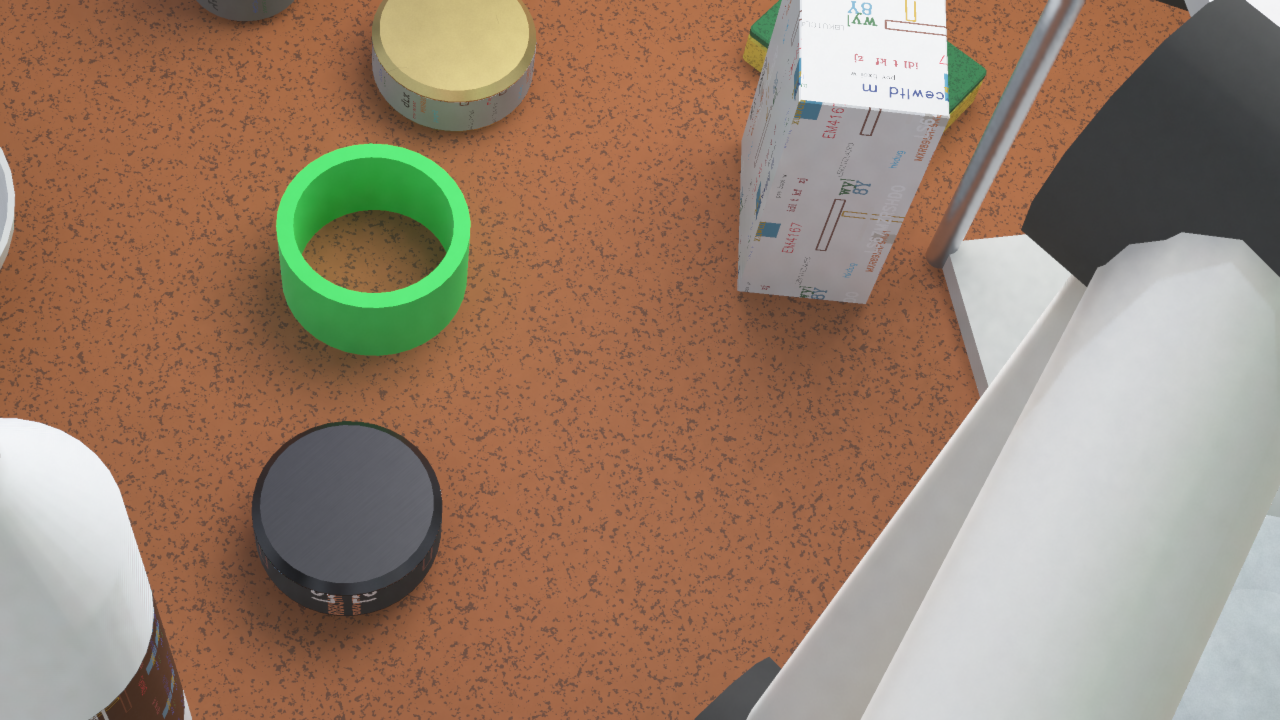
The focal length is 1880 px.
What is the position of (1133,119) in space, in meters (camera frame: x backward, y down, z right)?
(-0.389, -0.050, 0.102)

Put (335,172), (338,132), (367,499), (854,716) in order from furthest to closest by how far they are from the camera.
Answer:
1. (338,132)
2. (335,172)
3. (367,499)
4. (854,716)

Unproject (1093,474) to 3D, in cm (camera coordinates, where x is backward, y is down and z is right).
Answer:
(-36.5, 2.2, 8.8)

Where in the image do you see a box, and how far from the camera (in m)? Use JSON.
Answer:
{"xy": [838, 143], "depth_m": 0.838}

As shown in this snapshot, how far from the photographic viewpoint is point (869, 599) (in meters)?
0.53

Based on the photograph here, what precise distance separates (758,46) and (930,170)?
0.373 ft

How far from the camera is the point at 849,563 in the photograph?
0.90 m

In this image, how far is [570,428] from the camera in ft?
2.99

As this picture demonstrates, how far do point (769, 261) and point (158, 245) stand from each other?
303 millimetres

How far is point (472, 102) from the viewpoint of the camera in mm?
958

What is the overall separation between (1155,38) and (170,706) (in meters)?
0.66

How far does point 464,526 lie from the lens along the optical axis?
88.1cm

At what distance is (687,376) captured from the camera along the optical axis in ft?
3.06

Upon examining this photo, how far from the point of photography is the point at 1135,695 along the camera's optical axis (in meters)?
0.35

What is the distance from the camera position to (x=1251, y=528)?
1.226ft

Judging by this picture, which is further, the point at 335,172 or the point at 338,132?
the point at 338,132

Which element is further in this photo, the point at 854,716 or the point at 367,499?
the point at 367,499

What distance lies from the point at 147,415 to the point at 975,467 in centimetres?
52.3
